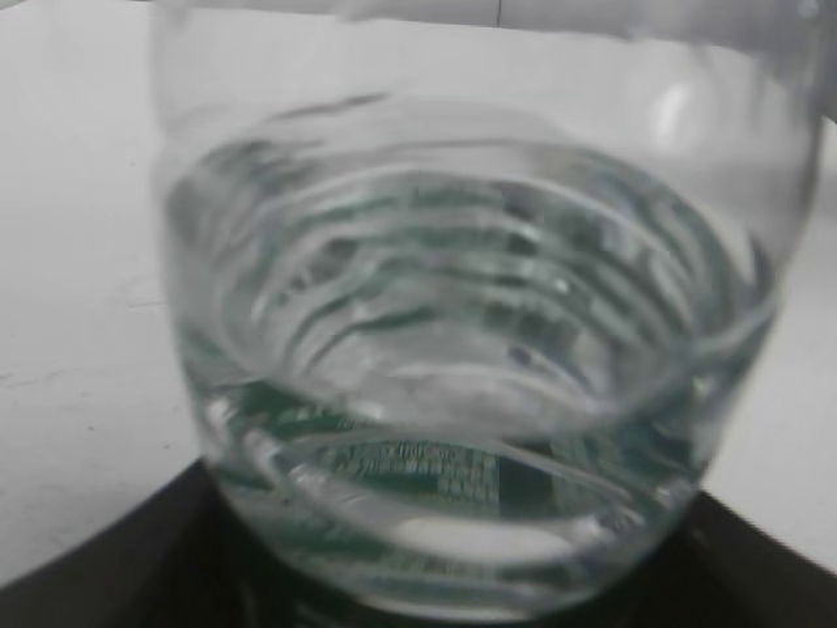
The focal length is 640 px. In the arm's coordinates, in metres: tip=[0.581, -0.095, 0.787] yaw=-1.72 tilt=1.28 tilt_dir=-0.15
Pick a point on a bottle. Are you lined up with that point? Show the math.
Bottle: pixel (471, 353)
Spot straight below the gripper: (428, 558)
Offset right in the picture: about 0.013 m
Offset up in the picture: about 0.067 m
Picture right, in the arm's axes = (cos(yaw), sin(yaw)) = (cos(-1.72), sin(-1.72)) = (-0.149, -0.989)
Picture up, in the arm's axes = (-sin(yaw), cos(yaw)) = (0.989, -0.149)
Move = offset right * picture right + offset up * picture up = 0.013 * (-0.149, -0.989) + 0.067 * (0.989, -0.149) = (0.064, -0.023) m
New position = tip + move = (0.581, -0.095) + (0.064, -0.023) = (0.645, -0.118) m
Length of the move = sqrt(0.064^2 + (-0.023)^2) = 0.068 m
Lined up (within 0.02 m)? 0.068 >= 0.02, so no
